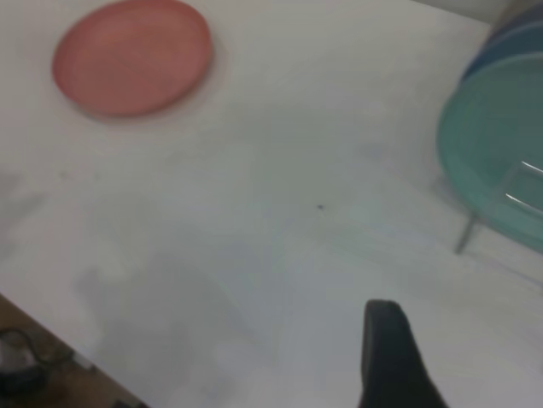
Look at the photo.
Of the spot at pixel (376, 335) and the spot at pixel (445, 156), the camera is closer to the spot at pixel (376, 335).
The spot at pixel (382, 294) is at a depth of 46.8 centimetres.
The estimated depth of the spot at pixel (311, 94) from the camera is 60.8 centimetres.
